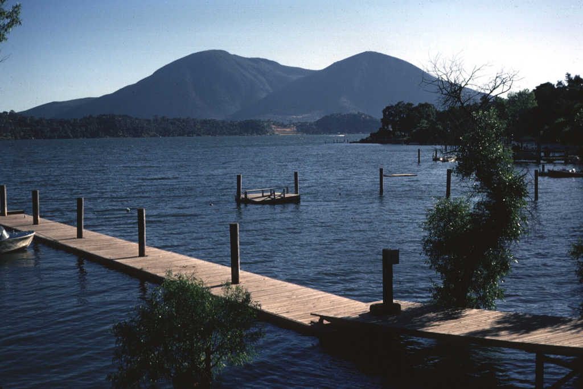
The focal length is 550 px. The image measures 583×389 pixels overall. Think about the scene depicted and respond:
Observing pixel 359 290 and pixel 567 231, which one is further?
pixel 567 231

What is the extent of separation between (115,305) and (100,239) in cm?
911

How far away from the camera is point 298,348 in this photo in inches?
540

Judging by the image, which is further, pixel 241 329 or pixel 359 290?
pixel 359 290

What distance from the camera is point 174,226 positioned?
3628 centimetres

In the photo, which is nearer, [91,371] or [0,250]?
[91,371]

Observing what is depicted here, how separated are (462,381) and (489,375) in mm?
814

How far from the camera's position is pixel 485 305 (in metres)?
14.5

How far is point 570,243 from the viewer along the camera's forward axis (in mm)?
29359

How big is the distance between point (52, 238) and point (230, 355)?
62.0 ft

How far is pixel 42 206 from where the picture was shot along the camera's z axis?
49.5 m

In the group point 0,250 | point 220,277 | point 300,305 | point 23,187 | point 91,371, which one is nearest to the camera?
point 91,371

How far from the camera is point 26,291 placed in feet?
62.8

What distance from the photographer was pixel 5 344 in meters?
14.1

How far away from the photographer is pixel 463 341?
11.2 metres

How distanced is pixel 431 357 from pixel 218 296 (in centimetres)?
612

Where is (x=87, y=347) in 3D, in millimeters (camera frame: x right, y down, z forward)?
(-5185, 3898, 14086)

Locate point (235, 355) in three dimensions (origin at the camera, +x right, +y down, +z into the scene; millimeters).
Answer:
(-1067, 3102, 10656)

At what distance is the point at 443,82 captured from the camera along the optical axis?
16.2 meters

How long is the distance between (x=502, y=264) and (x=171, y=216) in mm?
30083

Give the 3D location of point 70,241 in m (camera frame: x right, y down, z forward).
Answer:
(-10.02, 2.13, 25.11)

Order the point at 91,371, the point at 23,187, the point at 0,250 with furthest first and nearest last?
the point at 23,187, the point at 0,250, the point at 91,371

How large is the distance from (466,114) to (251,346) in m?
9.48
